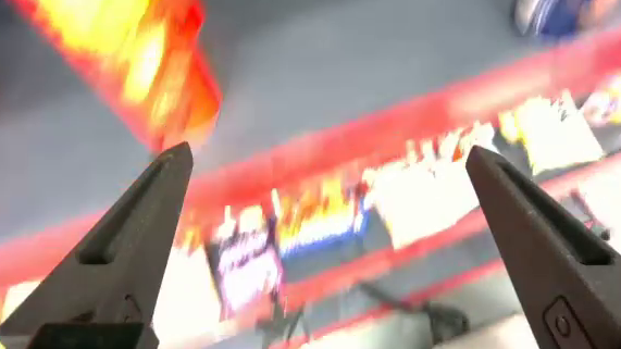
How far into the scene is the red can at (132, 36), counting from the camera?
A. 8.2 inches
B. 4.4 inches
A. 8.2 inches
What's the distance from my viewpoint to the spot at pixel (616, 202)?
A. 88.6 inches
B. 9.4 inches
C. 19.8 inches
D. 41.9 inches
D. 41.9 inches
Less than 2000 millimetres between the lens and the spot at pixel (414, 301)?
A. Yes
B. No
A. Yes
